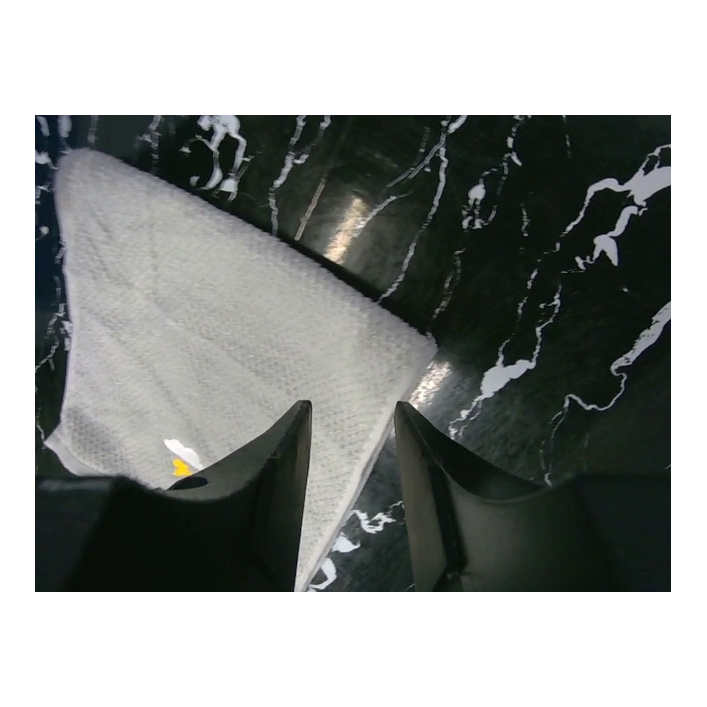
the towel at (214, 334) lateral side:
left
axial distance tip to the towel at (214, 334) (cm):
8.8
